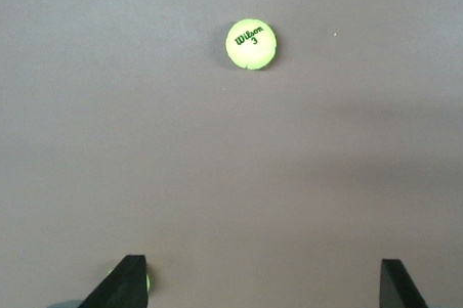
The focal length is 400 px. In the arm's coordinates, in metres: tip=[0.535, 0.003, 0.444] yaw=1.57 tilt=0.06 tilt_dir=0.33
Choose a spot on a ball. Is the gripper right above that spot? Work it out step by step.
Ball: pixel (250, 39)
Spot straight below the gripper: (276, 129)
Gap right in the image ~ -0.031 m
Gap up in the image ~ 0.129 m
Image right, in the arm's axes = (cos(yaw), sin(yaw)) = (cos(1.57), sin(1.57)) = (0.001, 1.000)
Image up, in the arm's axes = (-sin(yaw), cos(yaw)) = (-1.000, 0.001)
Move = gap right * image right + gap up * image up = -0.031 * (0.001, 1.000) + 0.129 * (-1.000, 0.001) = (-0.129, -0.031) m
Target = tip + move = (0.535, 0.003) + (-0.129, -0.031) = (0.406, -0.028) m
Distance to move = sqrt((-0.129)**2 + (-0.031)**2) = 0.133 m
Lined up (within 0.02 m)? 0.133 >= 0.02, so no
